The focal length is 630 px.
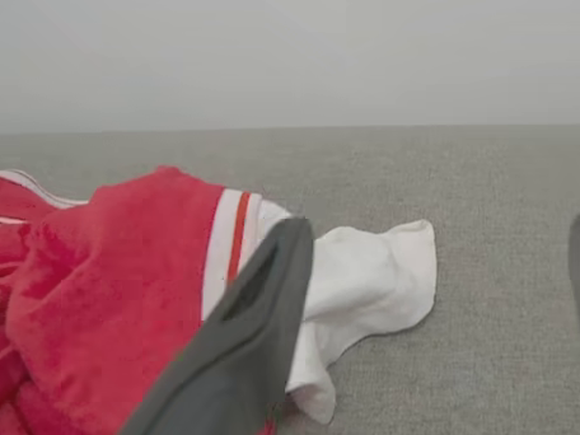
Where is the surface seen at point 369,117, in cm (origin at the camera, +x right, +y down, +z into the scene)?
(7.6, -9.6, 60.3)

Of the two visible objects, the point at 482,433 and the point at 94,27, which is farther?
the point at 94,27

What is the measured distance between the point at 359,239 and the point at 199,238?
0.07m

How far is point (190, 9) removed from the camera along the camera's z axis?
57.9 cm

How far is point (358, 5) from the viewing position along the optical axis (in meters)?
0.54

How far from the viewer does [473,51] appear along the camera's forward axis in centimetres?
54.3

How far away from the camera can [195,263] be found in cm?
24.4

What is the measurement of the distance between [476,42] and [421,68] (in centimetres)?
5.7

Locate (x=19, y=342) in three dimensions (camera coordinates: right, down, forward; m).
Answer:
(-0.080, 0.037, 0.216)

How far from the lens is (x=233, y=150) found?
1.433ft

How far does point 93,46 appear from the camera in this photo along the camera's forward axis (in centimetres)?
62.0

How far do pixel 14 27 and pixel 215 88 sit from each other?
19.2cm

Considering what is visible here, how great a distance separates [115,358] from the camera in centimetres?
21.8

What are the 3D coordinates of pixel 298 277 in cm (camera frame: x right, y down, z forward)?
(0.1, 0.9, 9.7)

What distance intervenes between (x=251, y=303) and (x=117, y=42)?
57.2 cm

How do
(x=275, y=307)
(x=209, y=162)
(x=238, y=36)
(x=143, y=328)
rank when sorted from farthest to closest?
1. (x=238, y=36)
2. (x=209, y=162)
3. (x=143, y=328)
4. (x=275, y=307)

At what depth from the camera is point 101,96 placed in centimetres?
64.9

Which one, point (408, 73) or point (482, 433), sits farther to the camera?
point (408, 73)

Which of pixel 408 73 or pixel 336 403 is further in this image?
pixel 408 73

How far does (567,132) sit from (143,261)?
0.28 m

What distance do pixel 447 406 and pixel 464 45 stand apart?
0.39 metres

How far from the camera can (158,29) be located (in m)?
0.60

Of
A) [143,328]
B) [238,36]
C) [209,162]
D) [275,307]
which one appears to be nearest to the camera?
[275,307]
